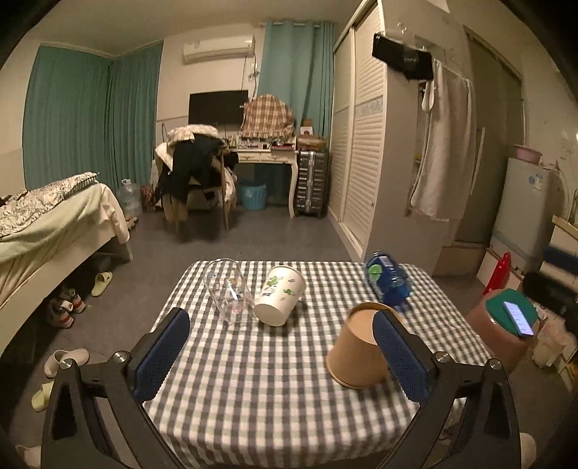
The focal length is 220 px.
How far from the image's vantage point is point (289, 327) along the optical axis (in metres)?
0.34

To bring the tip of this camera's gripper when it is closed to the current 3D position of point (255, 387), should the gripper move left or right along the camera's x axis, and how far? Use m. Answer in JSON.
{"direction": "left", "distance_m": 0.032}

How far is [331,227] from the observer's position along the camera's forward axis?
215.0cm

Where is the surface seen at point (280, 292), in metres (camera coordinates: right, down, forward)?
(0.000, 0.068, 0.327)

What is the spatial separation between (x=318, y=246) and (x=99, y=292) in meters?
1.62

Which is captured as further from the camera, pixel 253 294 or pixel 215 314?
pixel 253 294

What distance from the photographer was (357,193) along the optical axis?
1.55 metres

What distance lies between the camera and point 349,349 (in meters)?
0.22

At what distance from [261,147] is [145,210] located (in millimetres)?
1587

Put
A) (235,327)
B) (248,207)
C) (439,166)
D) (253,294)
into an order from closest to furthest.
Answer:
(235,327) < (253,294) < (439,166) < (248,207)

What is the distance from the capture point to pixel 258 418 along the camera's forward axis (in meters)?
0.20

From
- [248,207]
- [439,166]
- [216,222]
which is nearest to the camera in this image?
[439,166]

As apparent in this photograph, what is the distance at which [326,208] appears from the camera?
8.051ft

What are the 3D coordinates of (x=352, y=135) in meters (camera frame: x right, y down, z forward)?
(0.598, -0.935, 1.622)

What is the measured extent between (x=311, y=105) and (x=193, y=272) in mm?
2488

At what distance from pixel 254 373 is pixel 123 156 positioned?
3516mm

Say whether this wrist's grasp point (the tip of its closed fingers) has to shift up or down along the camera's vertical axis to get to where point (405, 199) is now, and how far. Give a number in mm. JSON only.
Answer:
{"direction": "up", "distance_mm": 308}

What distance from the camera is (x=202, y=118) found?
87.12 inches

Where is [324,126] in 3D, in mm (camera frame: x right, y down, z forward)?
(502, -1399, 2285)

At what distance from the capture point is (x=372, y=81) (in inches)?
43.74

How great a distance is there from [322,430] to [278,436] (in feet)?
0.16

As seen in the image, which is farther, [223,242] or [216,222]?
[216,222]

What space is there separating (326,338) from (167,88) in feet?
10.55

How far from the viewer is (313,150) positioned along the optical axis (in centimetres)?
206.1

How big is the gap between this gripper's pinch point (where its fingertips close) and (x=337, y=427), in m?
0.19

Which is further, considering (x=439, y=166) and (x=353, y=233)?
(x=353, y=233)

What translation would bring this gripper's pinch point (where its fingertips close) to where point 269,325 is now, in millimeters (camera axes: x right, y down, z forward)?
(-18, 89, 207)
